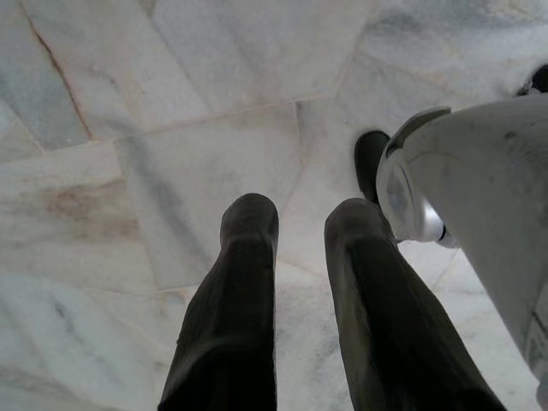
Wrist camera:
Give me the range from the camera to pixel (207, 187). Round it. 64 centimeters
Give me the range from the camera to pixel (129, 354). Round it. 79 centimeters
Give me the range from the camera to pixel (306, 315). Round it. 68 centimeters
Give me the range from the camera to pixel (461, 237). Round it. 18 centimeters
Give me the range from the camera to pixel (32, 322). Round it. 80 centimeters
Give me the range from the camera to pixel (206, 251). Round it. 68 centimeters
